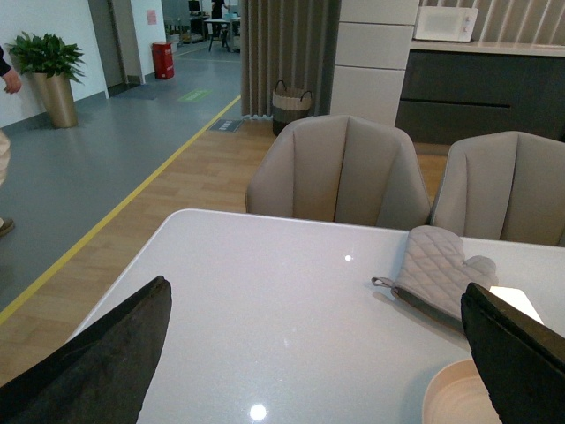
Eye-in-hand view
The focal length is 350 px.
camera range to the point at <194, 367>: 469mm
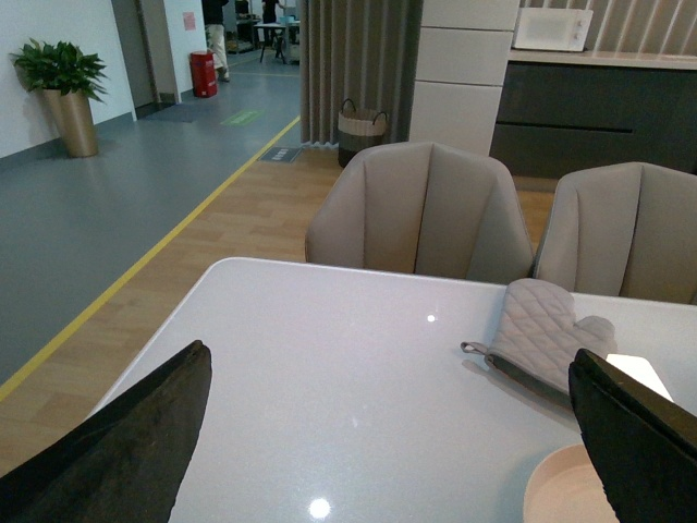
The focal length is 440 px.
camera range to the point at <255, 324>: 667mm
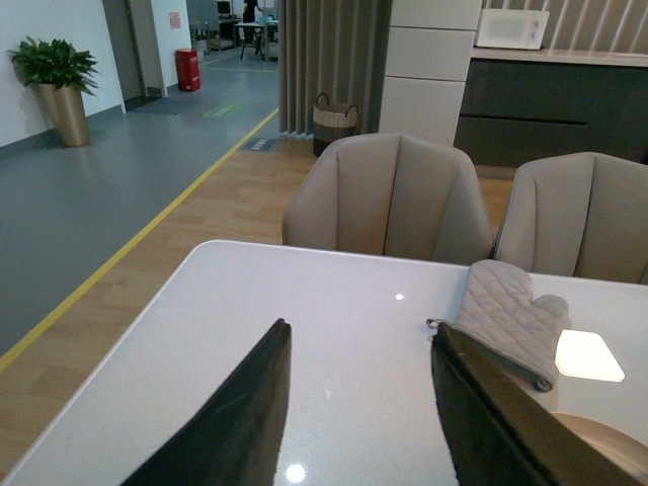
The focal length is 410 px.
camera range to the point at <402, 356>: 566mm
